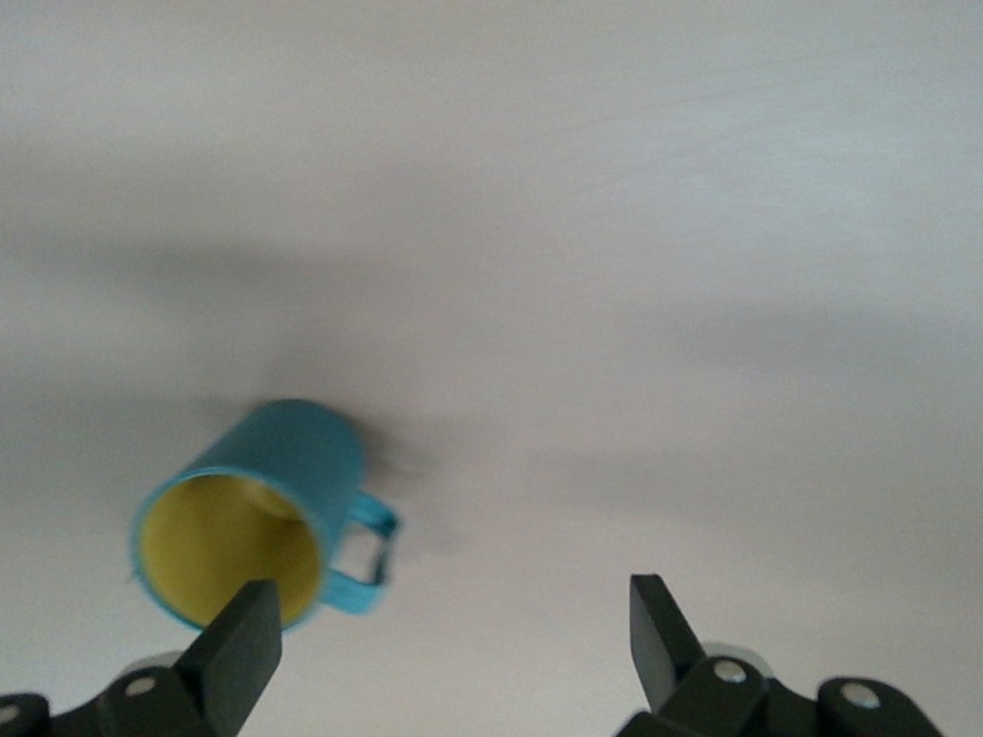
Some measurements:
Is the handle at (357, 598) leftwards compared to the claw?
yes
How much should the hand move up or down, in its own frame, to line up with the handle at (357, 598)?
down: 0.075 meters
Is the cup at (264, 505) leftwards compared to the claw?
yes
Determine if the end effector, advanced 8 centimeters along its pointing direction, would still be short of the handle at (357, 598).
yes
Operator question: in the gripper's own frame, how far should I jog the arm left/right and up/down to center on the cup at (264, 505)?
left: 0.114 meters, then down: 0.033 meters
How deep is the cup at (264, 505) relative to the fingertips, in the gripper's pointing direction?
0.159 meters
